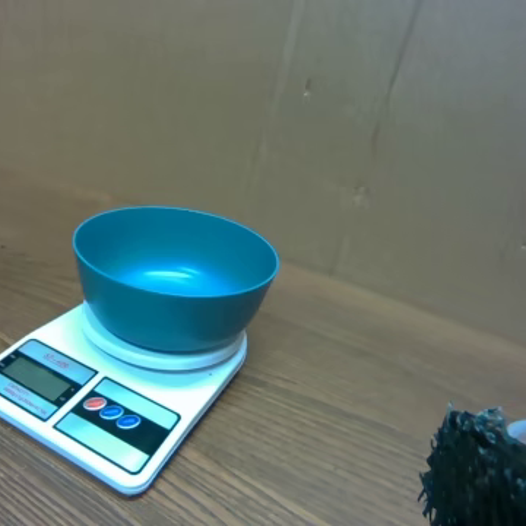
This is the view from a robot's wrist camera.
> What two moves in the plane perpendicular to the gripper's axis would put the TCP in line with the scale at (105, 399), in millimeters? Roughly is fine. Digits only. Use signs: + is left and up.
73, -156
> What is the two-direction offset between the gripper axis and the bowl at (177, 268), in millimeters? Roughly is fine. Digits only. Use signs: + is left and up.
32, -130
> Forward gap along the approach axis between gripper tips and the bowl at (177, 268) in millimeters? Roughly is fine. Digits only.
351
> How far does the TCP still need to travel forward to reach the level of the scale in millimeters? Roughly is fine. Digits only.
191
